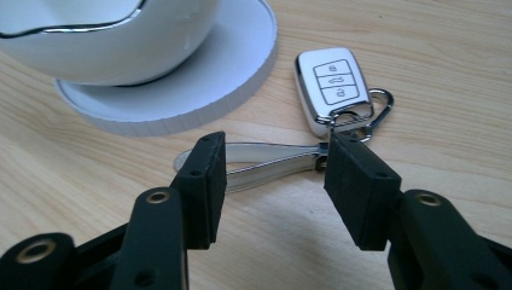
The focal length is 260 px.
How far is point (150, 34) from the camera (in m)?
0.123
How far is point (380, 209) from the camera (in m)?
0.072
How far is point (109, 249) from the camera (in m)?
0.065
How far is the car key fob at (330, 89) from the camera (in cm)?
15.0
